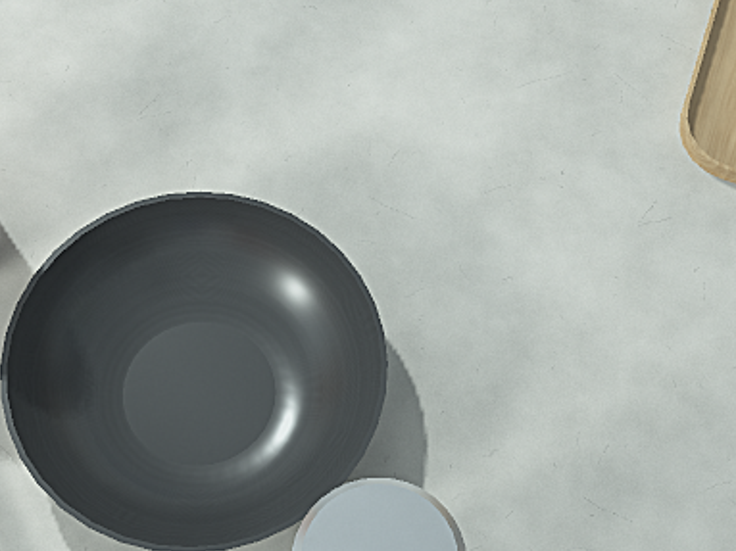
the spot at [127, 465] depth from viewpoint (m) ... 0.870
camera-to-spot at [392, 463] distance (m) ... 0.880
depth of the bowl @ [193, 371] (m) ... 0.891
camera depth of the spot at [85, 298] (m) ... 0.888
